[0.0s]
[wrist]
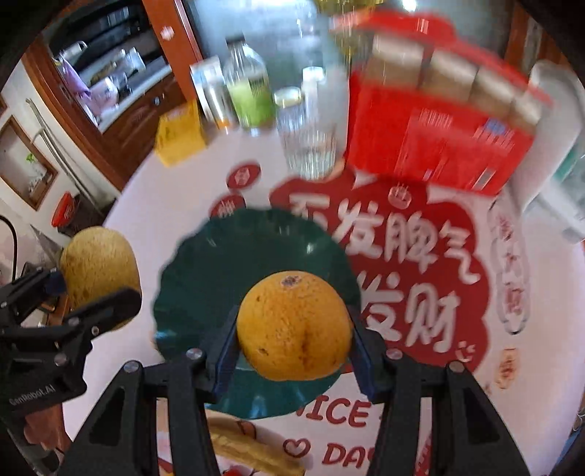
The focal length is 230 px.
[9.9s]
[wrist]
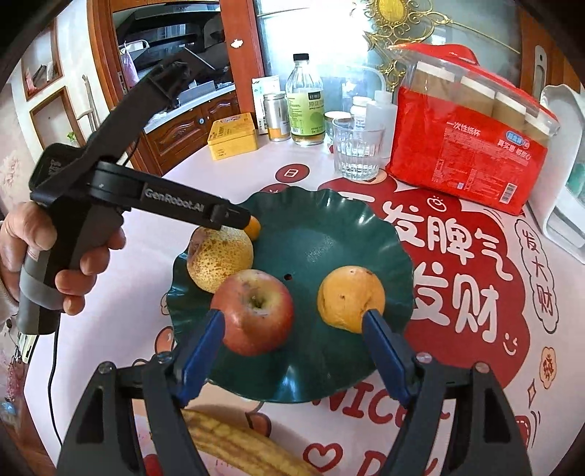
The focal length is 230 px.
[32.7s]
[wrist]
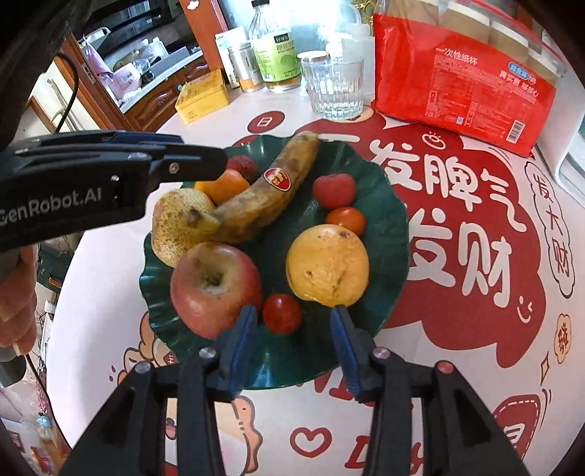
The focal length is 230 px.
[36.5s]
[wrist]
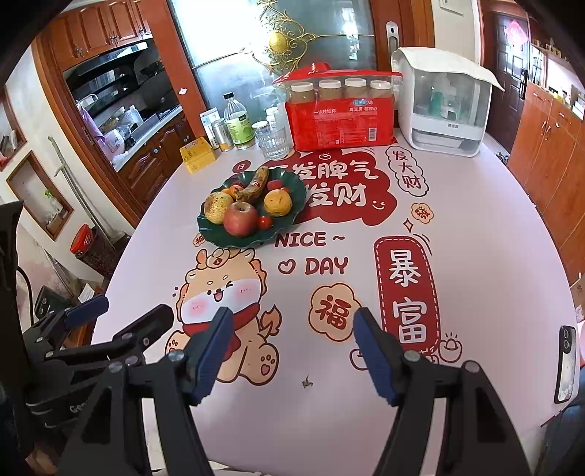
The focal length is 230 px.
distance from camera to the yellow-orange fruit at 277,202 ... 40.6 centimetres
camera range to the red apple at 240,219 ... 39.2 centimetres
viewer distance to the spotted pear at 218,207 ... 42.4 centimetres
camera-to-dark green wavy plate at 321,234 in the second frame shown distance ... 25.1 centimetres
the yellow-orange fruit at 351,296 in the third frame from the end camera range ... 15.1 centimetres
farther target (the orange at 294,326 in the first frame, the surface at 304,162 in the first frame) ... the surface at 304,162 in the first frame
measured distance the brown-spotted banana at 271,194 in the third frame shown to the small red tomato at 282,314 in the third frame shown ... 8.8 centimetres
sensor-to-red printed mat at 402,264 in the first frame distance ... 24.6 centimetres
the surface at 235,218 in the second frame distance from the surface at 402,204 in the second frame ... 23.6 centimetres
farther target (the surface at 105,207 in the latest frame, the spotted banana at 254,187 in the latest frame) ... the surface at 105,207 in the latest frame
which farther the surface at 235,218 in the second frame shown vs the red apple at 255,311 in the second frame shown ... the surface at 235,218 in the second frame shown
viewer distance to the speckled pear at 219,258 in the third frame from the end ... 18.2 centimetres
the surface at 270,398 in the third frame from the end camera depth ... 13.1 centimetres
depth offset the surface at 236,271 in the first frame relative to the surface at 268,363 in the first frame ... 17.9 centimetres
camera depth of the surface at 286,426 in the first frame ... 18.5 centimetres
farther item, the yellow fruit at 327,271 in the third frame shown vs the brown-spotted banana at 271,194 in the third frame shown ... the brown-spotted banana
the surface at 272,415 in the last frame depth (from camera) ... 24.4 centimetres
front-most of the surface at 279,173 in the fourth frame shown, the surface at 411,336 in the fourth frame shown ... the surface at 411,336 in the fourth frame shown
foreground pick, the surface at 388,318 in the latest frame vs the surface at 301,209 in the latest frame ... the surface at 388,318 in the latest frame
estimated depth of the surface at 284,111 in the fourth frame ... 56.1 centimetres
